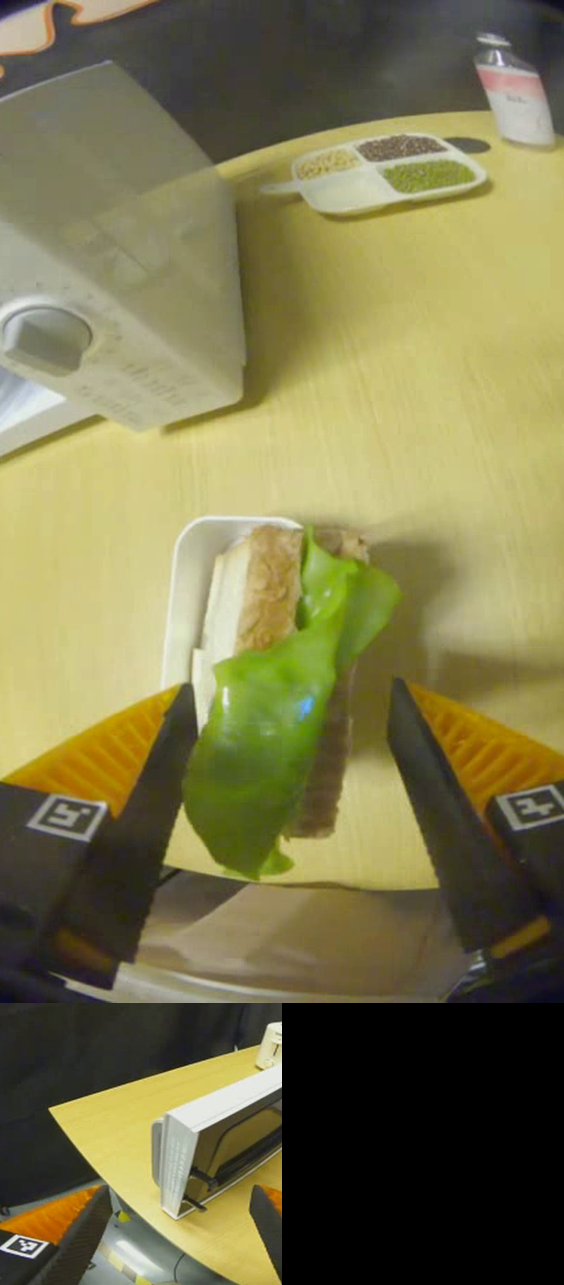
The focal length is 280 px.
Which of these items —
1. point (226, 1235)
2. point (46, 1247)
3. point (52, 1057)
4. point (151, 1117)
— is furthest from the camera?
point (52, 1057)

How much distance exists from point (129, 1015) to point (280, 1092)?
570 millimetres

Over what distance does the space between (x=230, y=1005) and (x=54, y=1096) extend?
2.185 feet

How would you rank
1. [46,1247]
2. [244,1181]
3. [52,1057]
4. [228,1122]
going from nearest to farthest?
[46,1247]
[228,1122]
[244,1181]
[52,1057]

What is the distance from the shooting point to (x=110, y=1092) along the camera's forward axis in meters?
0.576

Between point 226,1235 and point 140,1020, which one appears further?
point 140,1020

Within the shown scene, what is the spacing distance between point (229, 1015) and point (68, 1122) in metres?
0.694

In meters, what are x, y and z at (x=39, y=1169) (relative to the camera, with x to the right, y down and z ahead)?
(-0.369, 0.116, 0.937)

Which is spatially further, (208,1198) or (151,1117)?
(151,1117)

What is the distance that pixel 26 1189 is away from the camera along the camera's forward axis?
991 mm

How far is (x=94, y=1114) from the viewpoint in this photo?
0.523 meters

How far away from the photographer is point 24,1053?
1.953ft

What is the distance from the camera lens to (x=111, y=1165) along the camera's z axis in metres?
0.434

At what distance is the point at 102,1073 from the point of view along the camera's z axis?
2.475ft

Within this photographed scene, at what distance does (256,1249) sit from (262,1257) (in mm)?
16

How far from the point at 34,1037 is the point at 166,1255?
1064 mm

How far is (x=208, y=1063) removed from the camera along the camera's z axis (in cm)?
68.0

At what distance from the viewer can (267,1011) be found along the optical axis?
718mm

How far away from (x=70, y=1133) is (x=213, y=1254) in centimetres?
33.2

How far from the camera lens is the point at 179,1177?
0.244m

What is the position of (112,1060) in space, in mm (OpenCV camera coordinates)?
(-88, -265, 738)

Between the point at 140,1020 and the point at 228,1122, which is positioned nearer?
the point at 228,1122

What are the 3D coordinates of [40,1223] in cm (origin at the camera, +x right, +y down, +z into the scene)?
(-4.4, 4.0, 10.7)
